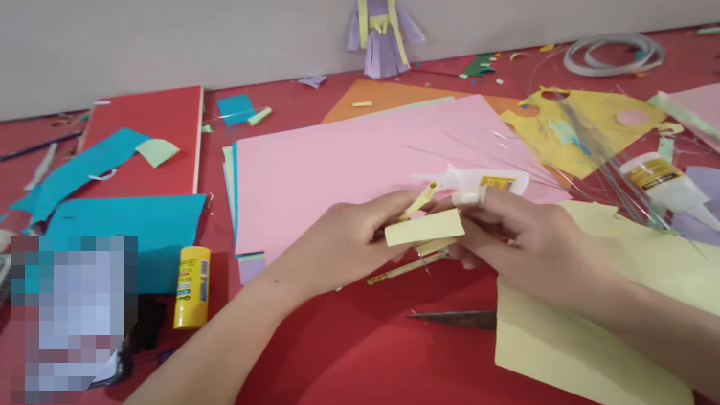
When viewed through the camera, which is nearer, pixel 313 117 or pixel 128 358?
pixel 128 358

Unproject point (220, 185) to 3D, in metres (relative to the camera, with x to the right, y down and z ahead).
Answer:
(-0.161, -0.023, 0.361)

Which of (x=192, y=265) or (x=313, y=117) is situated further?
(x=313, y=117)

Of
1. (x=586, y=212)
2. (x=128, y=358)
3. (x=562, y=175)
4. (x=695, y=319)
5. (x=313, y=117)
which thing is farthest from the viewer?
(x=313, y=117)

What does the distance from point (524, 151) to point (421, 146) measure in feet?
0.350

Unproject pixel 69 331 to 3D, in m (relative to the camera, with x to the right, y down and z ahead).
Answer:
(-0.261, 0.153, 0.247)

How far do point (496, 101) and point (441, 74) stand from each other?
0.318 ft

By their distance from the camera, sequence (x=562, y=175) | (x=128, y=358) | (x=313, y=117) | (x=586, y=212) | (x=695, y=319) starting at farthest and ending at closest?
(x=313, y=117) → (x=562, y=175) → (x=586, y=212) → (x=128, y=358) → (x=695, y=319)

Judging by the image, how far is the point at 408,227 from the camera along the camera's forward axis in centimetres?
18.9

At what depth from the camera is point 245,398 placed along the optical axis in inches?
7.82

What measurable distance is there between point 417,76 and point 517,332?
16.74 inches

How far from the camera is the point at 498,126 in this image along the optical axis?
36.3 cm

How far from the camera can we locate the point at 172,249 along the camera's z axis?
11.93 inches

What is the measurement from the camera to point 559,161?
1.049 feet

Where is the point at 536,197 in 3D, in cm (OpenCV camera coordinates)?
(16.8, -0.4, 29.2)

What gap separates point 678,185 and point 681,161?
0.069 meters

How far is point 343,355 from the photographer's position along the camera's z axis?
20.7cm

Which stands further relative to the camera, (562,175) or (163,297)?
(562,175)

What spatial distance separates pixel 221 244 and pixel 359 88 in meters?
0.321

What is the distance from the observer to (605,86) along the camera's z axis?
1.269ft

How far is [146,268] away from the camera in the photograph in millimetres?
293

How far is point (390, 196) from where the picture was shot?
0.685ft

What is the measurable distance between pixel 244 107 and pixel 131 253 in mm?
300
